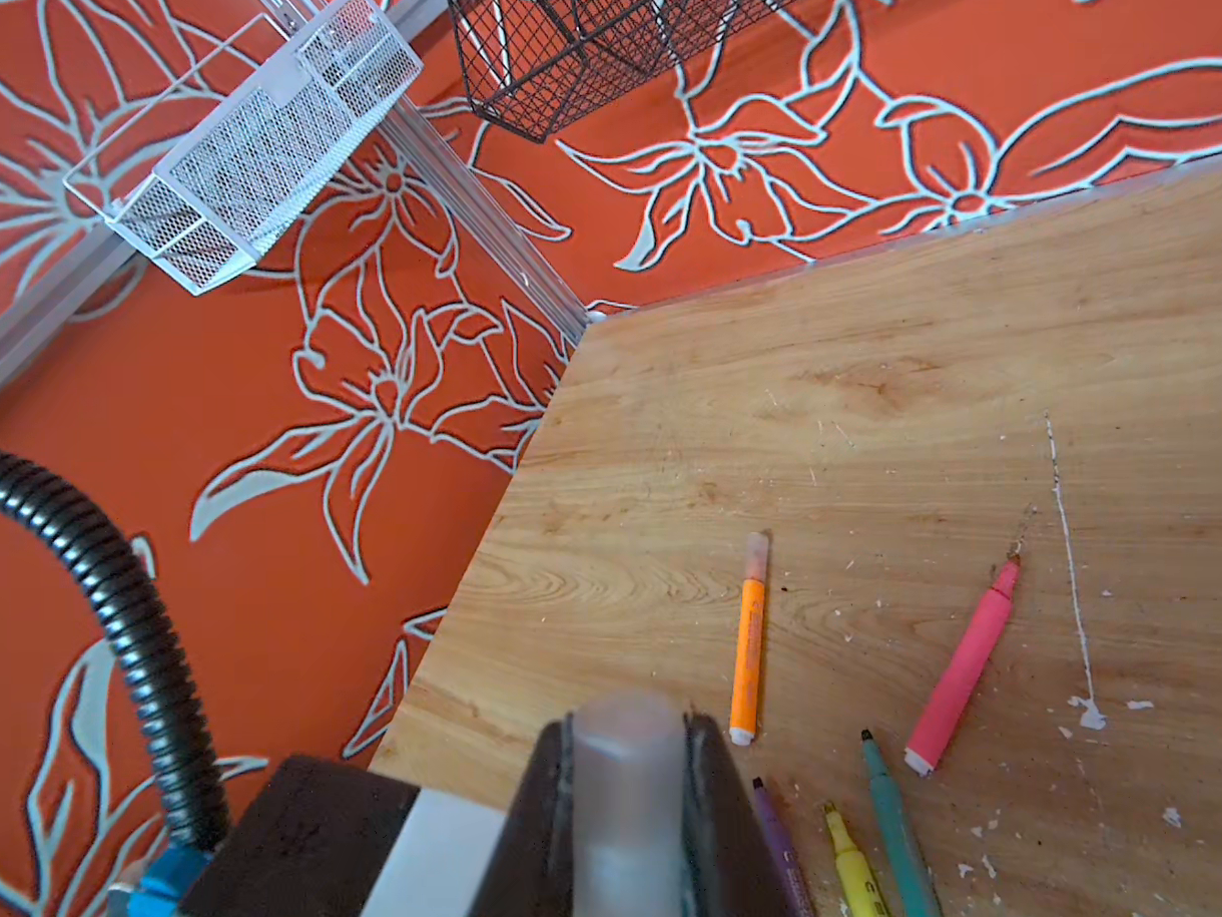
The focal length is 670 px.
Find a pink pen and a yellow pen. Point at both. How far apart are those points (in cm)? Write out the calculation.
Pink pen: at (961, 671), depth ≈ 35.8 cm
Yellow pen: at (861, 900), depth ≈ 32.3 cm
Difference in the image plane ≈ 10.9 cm
Depth difference = 35.8 − 32.3 = 3.5 cm
Distance = √(difference in the image plane² + depth difference²) = √(10.9² + 3.5²) = 11.4 cm
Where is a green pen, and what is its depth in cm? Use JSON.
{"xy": [902, 858], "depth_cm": 32.4}
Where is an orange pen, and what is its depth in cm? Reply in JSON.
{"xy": [748, 638], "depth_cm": 44.9}
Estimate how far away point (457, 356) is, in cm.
80.1
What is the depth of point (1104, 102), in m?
0.498
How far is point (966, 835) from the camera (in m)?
0.324
